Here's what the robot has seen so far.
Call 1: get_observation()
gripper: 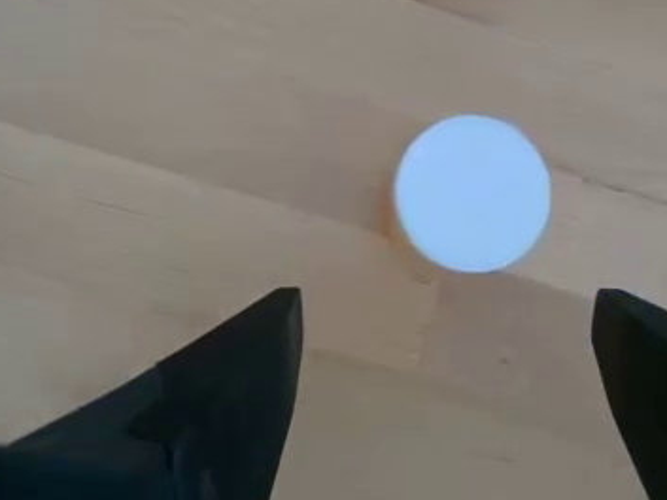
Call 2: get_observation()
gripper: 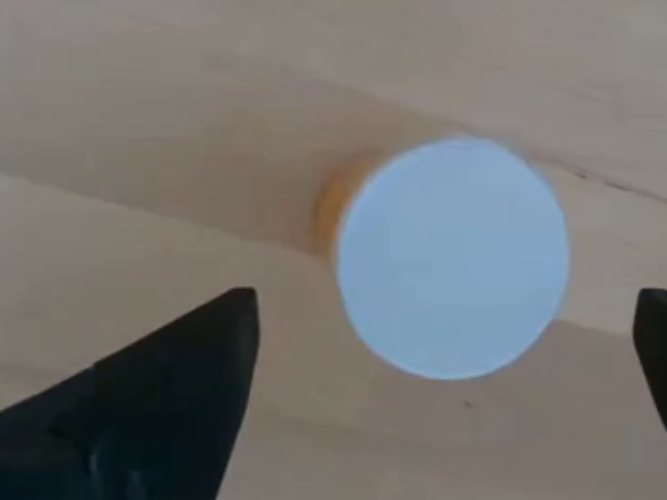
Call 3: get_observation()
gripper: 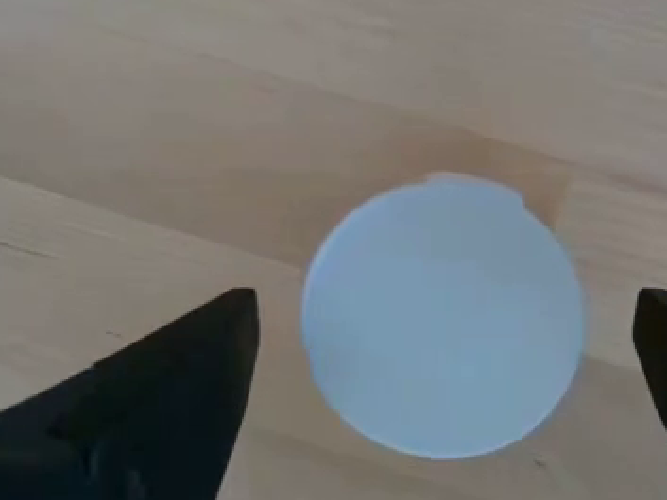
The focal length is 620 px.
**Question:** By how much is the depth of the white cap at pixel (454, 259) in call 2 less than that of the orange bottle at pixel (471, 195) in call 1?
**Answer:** 6.0 centimeters

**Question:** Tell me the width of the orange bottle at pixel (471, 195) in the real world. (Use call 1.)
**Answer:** 4.5 centimeters

